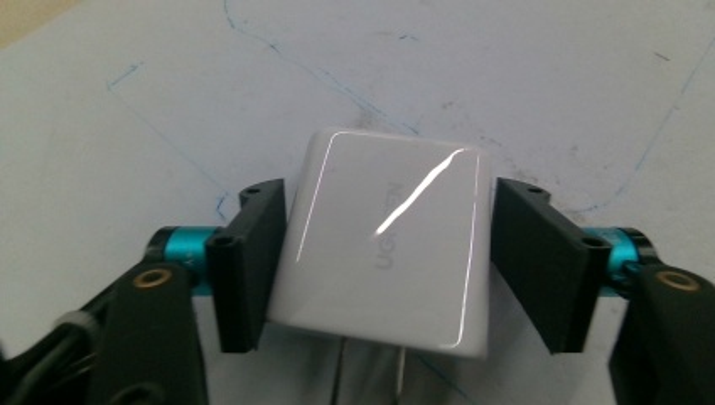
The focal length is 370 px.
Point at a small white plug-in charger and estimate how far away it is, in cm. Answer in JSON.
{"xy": [380, 277], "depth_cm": 7.7}
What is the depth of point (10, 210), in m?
0.114
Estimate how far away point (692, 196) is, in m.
0.114
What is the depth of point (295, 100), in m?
0.130
